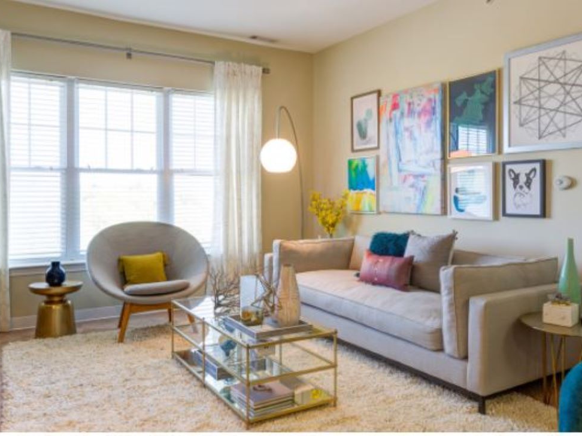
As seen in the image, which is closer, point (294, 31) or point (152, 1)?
point (152, 1)

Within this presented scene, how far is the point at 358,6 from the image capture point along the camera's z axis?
436 centimetres

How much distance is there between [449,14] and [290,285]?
2.72m

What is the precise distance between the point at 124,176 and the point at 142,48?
1203mm

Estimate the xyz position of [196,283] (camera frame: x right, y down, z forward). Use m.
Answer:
(-0.76, 0.53, 4.09)

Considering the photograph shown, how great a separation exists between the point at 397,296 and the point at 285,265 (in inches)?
35.4

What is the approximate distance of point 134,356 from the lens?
352 cm

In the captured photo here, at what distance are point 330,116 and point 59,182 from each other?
2754mm

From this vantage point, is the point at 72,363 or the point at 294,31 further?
the point at 294,31

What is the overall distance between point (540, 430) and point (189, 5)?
3.97 m

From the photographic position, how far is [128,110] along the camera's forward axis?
4.78m

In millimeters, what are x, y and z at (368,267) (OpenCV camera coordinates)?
(569, 360, 3743)

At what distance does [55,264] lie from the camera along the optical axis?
4.00 meters

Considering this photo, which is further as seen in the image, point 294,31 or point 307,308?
point 294,31

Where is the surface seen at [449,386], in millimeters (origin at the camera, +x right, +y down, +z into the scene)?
(849, 902, 2731)

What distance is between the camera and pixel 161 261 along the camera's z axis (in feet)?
14.4

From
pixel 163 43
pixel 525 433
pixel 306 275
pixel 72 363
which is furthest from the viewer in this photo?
pixel 163 43

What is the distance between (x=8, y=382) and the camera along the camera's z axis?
3020 millimetres

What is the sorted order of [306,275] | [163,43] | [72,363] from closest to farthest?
[72,363], [306,275], [163,43]

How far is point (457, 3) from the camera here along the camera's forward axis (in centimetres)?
401

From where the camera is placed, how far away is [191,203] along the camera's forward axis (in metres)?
5.11

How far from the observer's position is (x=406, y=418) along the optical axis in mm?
2508

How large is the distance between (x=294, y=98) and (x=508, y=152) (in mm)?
2668
